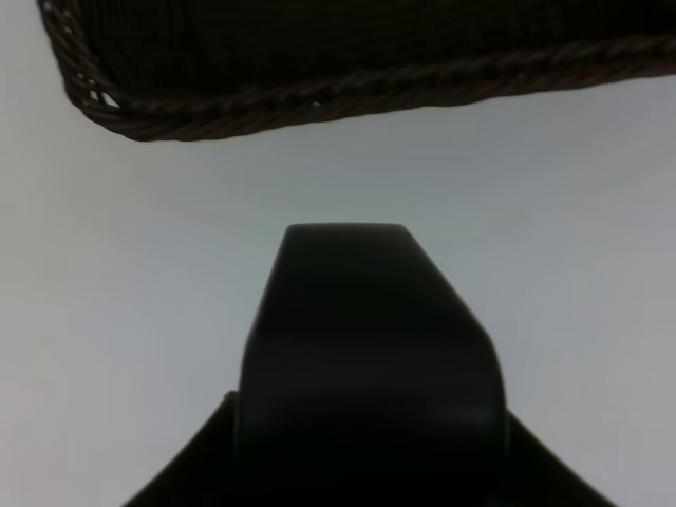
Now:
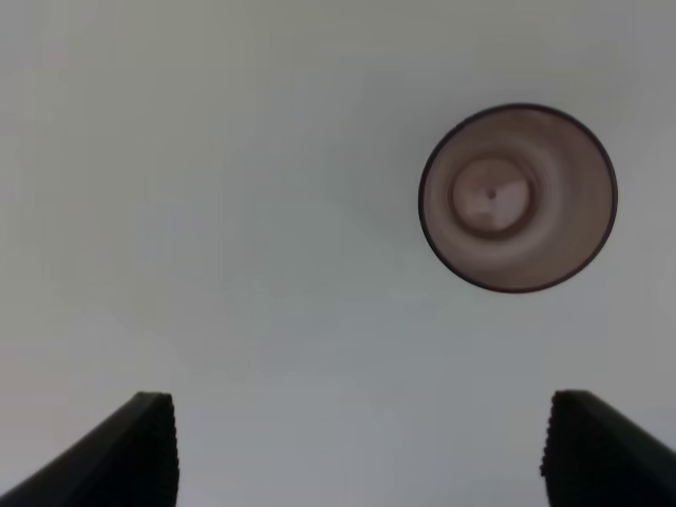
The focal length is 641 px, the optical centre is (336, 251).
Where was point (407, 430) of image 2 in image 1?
out of view
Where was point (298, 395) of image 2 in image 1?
out of view
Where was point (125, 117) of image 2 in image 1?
out of view
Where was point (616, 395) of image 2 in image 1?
out of view
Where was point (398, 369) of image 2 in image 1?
out of view
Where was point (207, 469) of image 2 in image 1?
out of view
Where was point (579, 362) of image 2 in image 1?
out of view
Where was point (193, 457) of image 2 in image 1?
out of view
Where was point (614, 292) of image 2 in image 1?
out of view
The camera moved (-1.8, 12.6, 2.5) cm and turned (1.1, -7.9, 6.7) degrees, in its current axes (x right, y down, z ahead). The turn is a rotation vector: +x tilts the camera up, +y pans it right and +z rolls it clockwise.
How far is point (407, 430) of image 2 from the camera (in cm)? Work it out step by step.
Match in image 1: out of view, so can't triangulate
Depth by eye ~ 33.6 cm
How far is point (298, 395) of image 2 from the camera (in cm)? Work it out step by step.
Match in image 1: out of view, so can't triangulate
Depth by eye ~ 34.3 cm
